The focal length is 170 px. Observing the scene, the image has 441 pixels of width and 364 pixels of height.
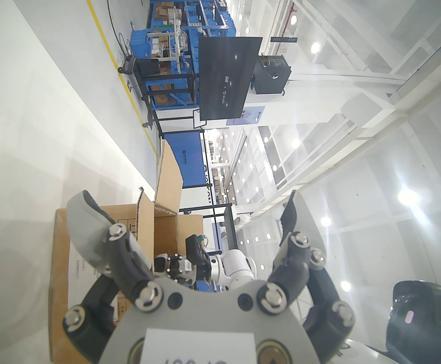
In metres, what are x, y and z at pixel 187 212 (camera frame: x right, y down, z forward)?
(-0.176, 0.211, 1.253)

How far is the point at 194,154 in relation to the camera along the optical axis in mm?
3746

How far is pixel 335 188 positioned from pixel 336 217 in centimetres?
79.8

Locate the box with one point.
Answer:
[165,214]

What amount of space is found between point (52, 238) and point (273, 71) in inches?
138.66

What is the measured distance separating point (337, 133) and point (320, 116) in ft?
2.644

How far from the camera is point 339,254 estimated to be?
4143mm

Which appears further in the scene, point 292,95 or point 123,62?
point 292,95

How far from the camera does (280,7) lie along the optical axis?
3.130 m

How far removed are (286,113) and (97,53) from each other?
3430 mm

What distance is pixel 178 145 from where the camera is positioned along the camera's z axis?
377.6cm

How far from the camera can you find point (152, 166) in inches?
127.73

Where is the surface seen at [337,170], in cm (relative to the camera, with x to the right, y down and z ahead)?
(348.7, -40.6, 439.2)

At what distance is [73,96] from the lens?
311mm

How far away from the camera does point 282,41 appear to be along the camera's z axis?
2.312 meters

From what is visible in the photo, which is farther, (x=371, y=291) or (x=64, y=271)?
(x=371, y=291)

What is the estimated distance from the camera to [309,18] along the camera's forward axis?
10.511 feet
